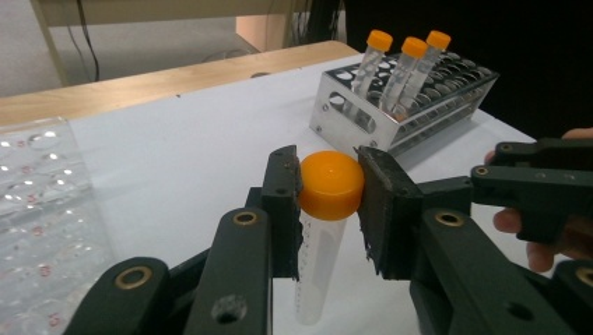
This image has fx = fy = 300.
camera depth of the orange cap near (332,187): 0.096 m
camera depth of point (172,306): 0.063 m
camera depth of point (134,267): 0.061 m
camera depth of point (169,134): 0.319 m
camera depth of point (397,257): 0.084 m
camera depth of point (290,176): 0.090 m
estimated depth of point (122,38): 1.897 m
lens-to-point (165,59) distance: 1.792 m
